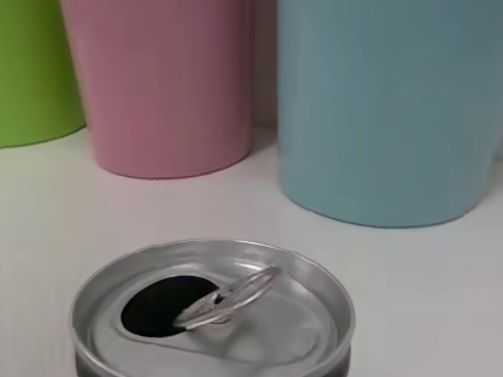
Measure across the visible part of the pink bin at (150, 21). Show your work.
Actual span ≈ 13.7 cm
Opposite edges: (66, 21), (249, 21)
Span in the image = 249 − 66 = 183 px
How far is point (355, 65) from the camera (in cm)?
26.3
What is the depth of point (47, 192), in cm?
38.0
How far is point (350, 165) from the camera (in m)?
0.294
